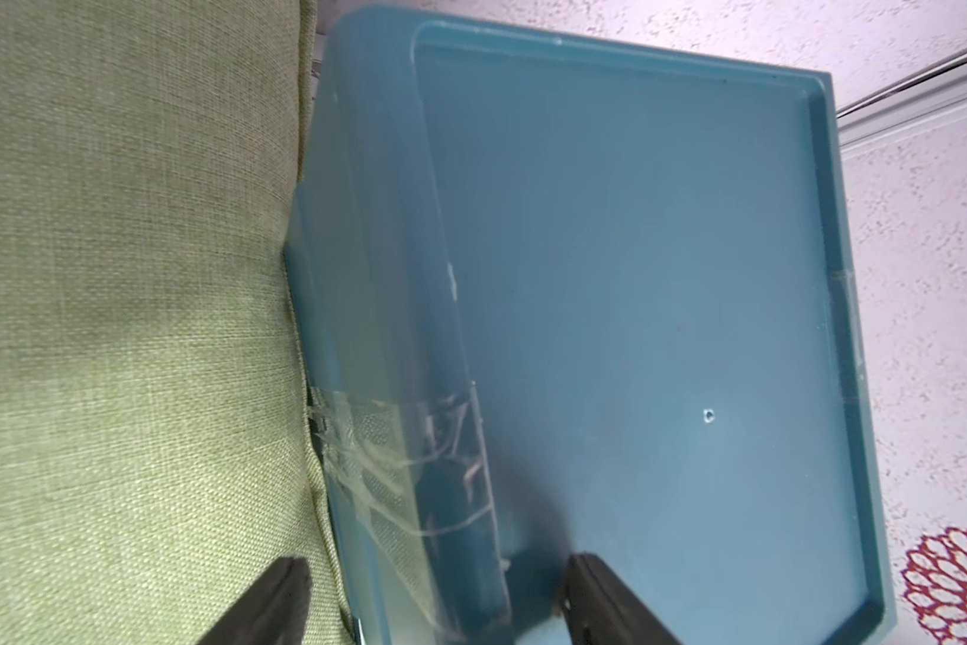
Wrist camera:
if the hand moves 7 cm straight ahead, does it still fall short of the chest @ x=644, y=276 No
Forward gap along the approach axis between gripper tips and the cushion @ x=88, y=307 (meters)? That'd be 0.064 m.
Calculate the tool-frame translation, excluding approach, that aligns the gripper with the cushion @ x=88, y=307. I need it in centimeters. Go 12.1 cm to the left and 4.0 cm up.
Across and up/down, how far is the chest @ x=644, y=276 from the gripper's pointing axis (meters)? Aligning the claw with the chest @ x=644, y=276 in the gripper's own frame takes 0.053 m to the right and 0.057 m up.
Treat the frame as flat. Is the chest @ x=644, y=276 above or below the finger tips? In the frame, the chest @ x=644, y=276 is above the finger tips.
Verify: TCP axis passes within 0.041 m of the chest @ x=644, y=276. No
